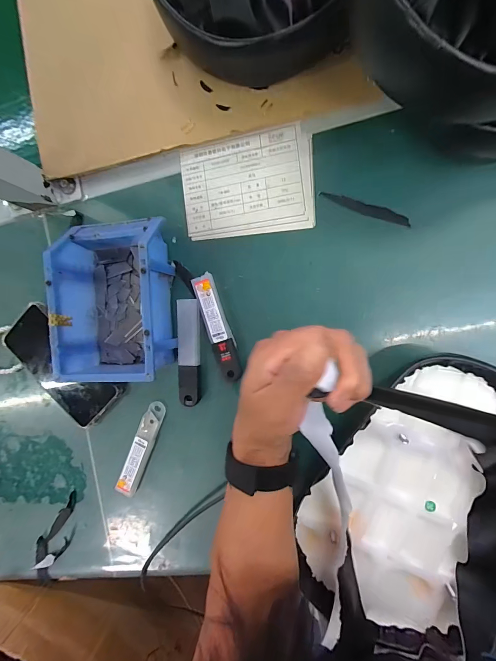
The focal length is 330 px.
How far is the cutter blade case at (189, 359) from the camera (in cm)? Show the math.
Endpoints: (188, 299), (189, 407)
Physical span ≈ 13.0 cm
Span in pixels = √((189 − 188)² + (407 − 299)²) = 108 px
Distance = focal length × physical span / span in pixels = 330 × 13.0 / 108 = 39.7 cm
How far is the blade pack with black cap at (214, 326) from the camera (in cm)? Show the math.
Endpoints: (200, 276), (236, 381)
Physical span ≈ 13.1 cm
Span in pixels = √((236 − 200)² + (381 − 276)²) = 111 px
Distance = focal length × physical span / span in pixels = 330 × 13.1 / 111 = 38.9 cm
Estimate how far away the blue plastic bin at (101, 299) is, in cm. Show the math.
Endpoints: (109, 224), (109, 383)
Physical span ≈ 18.0 cm
Span in pixels = 383 − 224 = 159 px
Distance = focal length × physical span / span in pixels = 330 × 18.0 / 159 = 37.4 cm
